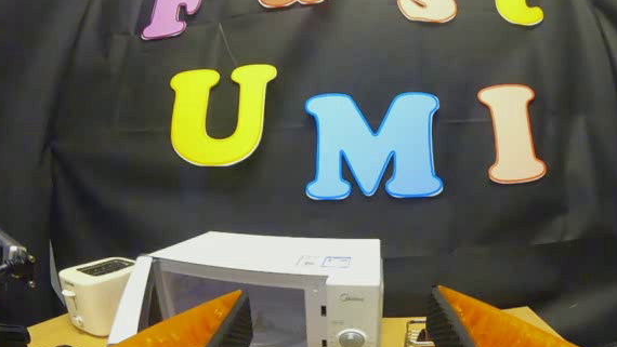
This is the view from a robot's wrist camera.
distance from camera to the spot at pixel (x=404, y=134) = 848 millimeters.
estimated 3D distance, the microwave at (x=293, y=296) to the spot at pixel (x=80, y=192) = 824 millimeters.
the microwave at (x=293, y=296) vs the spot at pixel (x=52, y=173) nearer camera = The microwave at (x=293, y=296).
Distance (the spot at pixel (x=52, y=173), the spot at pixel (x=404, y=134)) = 1160 millimeters.
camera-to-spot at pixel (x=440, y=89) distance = 842 millimeters.
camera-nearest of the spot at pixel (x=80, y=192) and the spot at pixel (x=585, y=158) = The spot at pixel (x=585, y=158).
